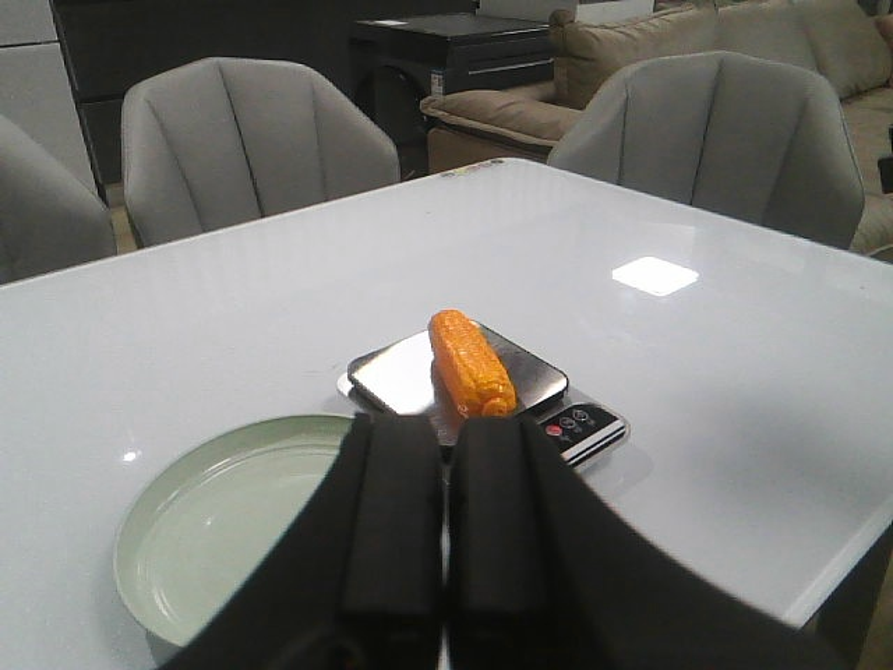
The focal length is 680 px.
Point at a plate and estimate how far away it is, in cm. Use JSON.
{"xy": [203, 524], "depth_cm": 44.7}
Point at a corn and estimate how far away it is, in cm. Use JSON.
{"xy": [469, 366], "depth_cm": 48.5}
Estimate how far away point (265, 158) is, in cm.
125.0
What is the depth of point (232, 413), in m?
0.566
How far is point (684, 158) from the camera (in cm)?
123.6
